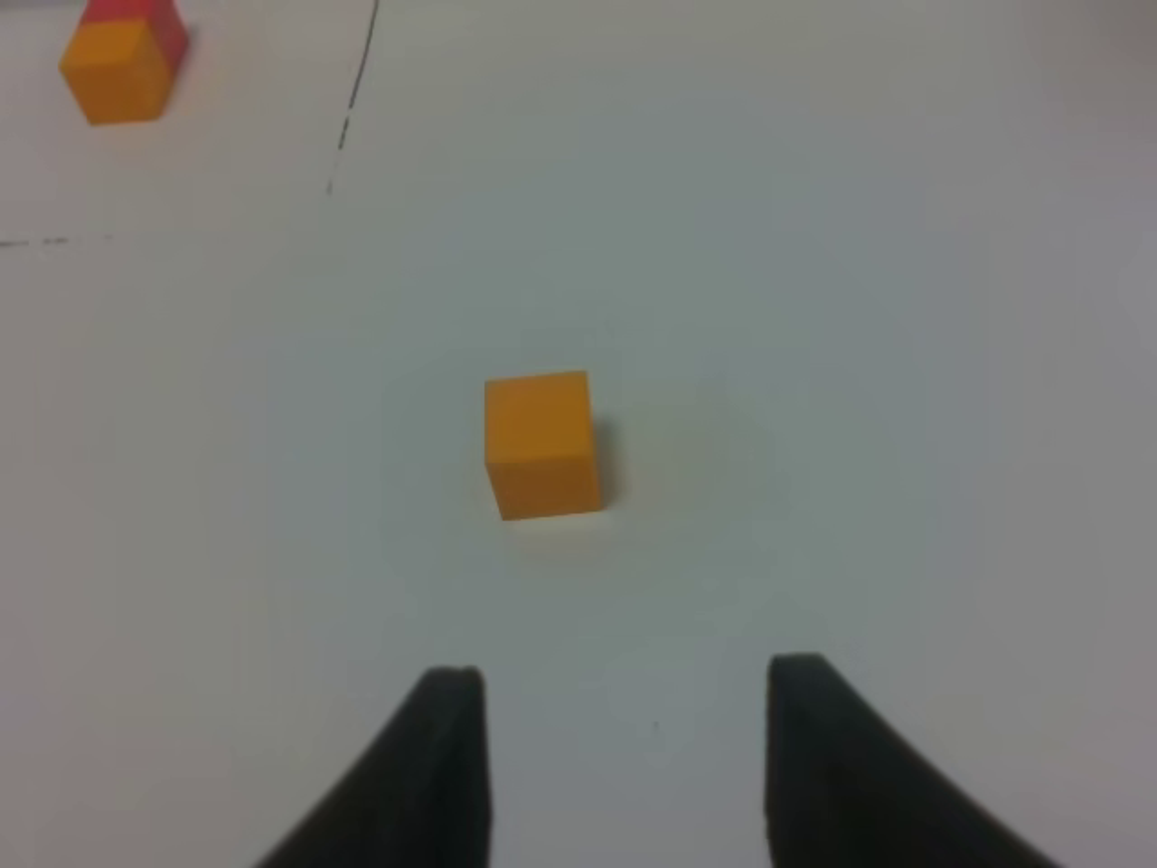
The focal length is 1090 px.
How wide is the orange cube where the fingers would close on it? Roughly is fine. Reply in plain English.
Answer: About 0.04 m.
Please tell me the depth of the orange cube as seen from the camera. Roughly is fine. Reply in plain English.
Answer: Roughly 0.39 m.
